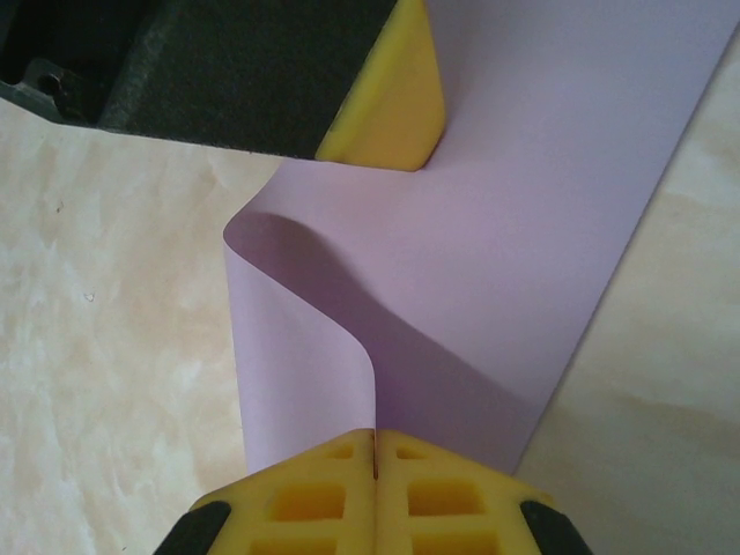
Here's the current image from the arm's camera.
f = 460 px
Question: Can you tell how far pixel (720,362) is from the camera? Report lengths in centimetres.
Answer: about 7.8 centimetres

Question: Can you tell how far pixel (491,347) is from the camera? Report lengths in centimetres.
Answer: about 9.8 centimetres

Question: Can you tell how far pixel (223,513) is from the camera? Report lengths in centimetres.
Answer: about 6.1 centimetres

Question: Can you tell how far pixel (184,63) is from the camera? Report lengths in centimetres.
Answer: about 6.9 centimetres

